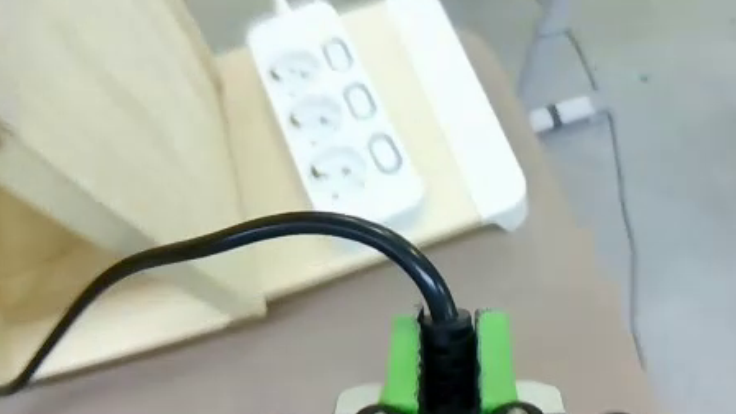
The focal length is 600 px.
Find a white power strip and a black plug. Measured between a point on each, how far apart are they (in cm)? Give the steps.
White power strip: pixel (335, 122), depth ≈ 38.5 cm
Black plug: pixel (441, 360), depth ≈ 13.6 cm
Gap in the image plane ≈ 10.8 cm
Depth gap = 38.5 - 13.6 = 24.9 cm
Total distance = sqrt(gap in the image plane^2 + depth gap^2) = sqrt(10.8^2 + 24.9^2) = 27.1 cm
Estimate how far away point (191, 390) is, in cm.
40.4
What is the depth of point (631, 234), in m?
1.40
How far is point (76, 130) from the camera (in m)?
0.16
